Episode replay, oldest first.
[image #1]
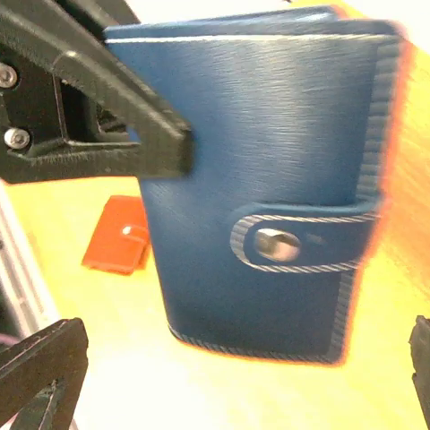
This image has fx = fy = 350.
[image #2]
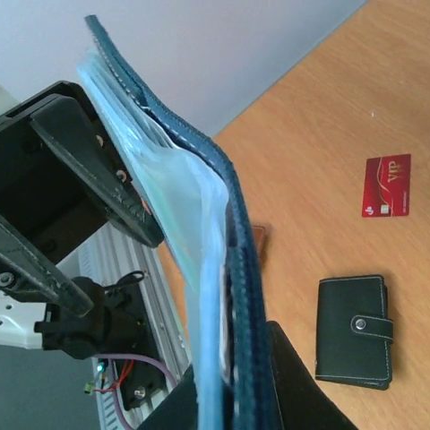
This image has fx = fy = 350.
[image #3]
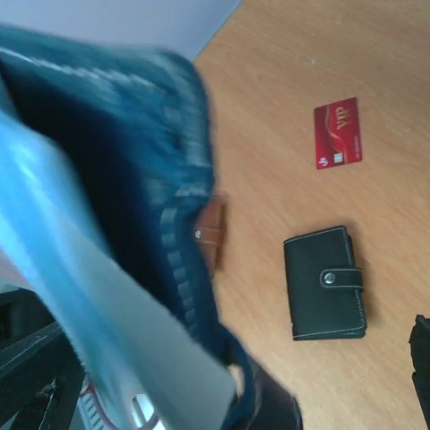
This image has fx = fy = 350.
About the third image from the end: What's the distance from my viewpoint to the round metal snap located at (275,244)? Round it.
approximately 9 centimeters

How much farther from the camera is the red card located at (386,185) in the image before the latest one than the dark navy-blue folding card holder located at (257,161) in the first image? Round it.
34 centimeters

